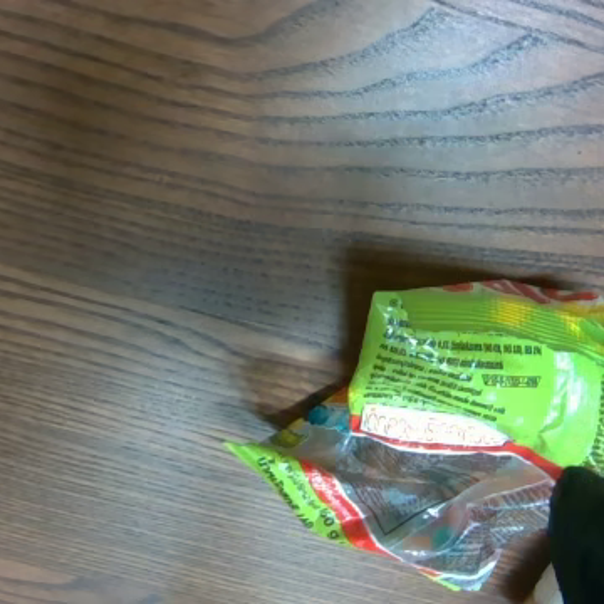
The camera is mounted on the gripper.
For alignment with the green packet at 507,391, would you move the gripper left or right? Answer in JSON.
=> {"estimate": "right"}
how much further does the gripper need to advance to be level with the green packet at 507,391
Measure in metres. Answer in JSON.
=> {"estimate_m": 0.062}
